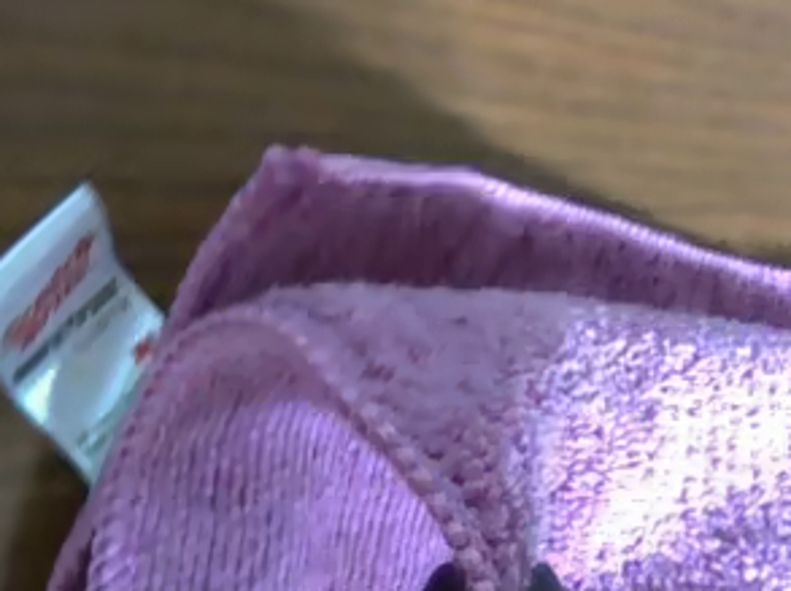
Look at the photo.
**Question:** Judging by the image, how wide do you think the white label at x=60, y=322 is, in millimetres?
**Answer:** 21

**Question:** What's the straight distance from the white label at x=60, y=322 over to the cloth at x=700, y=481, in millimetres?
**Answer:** 115

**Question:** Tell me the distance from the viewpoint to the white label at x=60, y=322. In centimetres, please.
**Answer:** 11.6

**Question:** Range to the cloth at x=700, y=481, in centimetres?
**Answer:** 16.8

